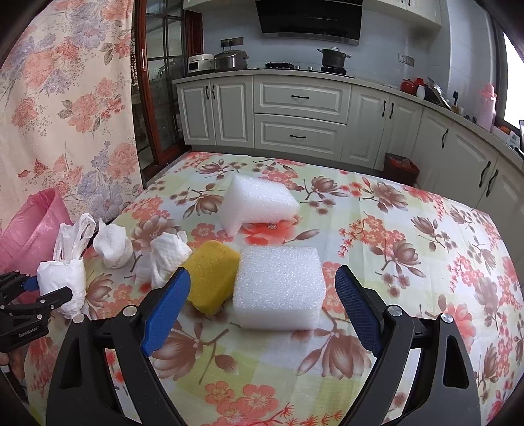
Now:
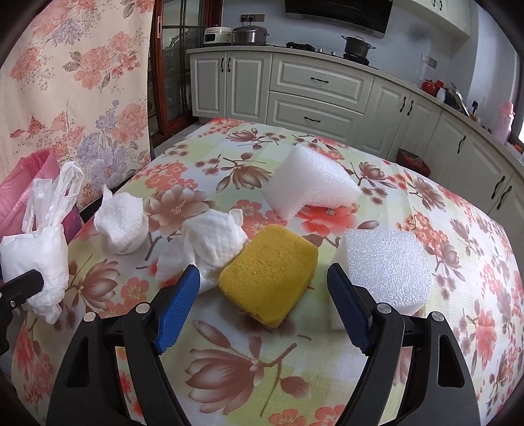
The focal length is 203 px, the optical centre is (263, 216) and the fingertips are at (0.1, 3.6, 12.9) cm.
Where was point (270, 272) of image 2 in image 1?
[202, 273]
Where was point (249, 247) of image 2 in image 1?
[191, 257]
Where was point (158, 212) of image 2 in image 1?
[140, 237]
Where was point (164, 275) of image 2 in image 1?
[141, 280]
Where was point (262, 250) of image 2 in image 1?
[199, 258]
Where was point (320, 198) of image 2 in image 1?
[255, 217]
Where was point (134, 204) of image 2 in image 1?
[119, 231]
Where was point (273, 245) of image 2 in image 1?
[207, 255]
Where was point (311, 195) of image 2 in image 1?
[246, 215]
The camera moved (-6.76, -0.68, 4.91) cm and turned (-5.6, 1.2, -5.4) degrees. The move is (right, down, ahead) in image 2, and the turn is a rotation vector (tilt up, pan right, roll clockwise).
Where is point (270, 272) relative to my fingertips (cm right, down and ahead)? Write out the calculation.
Same point in image 1: (202, 273)
Lens distortion: too large to triangulate
Depth ≈ 12.8 cm
Right of the camera = (x - centre x) × depth / focal length = (270 - 263) × 12.8 / 203 = 0.4 cm
Down from the camera = (y - centre y) × depth / focal length = (272 - 216) × 12.8 / 203 = 3.5 cm
Offset = (right, down, depth) - fingertips = (0.4, 3.5, 12.8) - (0.1, 3.6, 12.9) = (0.3, -0.1, -0.1) cm
Would the fingertips close on that exact spot? yes
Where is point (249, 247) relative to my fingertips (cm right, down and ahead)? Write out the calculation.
Same point in image 1: (191, 257)
Lens distortion: too large to triangulate
Depth ≈ 14.0 cm
Right of the camera = (x - centre x) × depth / focal length = (249 - 263) × 14.0 / 203 = -1.0 cm
Down from the camera = (y - centre y) × depth / focal length = (247 - 216) × 14.0 / 203 = 2.1 cm
Offset = (right, down, depth) - fingertips = (-1.0, 2.1, 14.0) - (0.1, 3.6, 12.9) = (-1.1, -1.5, 1.1) cm
Would the fingertips close on that exact spot? maybe
